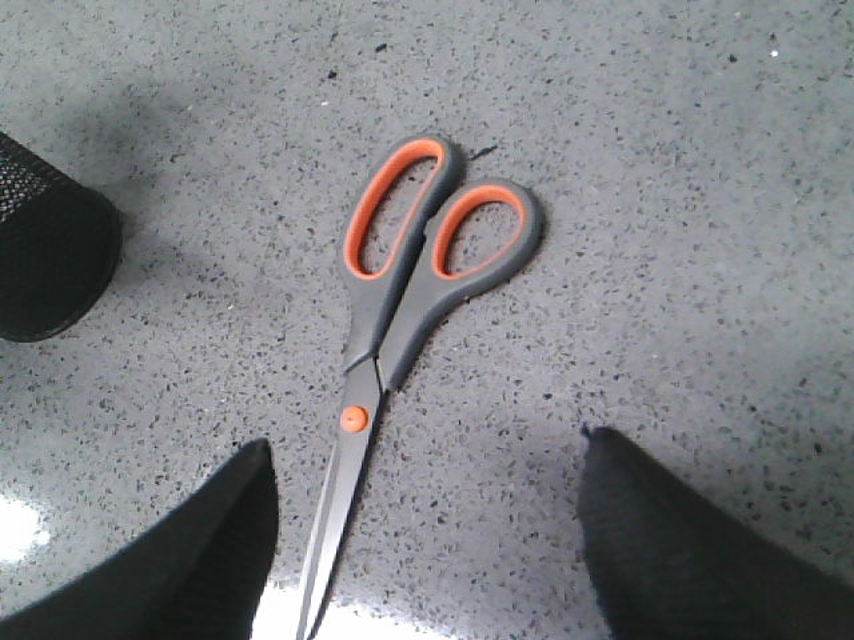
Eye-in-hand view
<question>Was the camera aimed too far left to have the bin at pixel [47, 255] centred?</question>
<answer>no</answer>
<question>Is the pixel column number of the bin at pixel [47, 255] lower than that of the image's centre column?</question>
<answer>yes</answer>
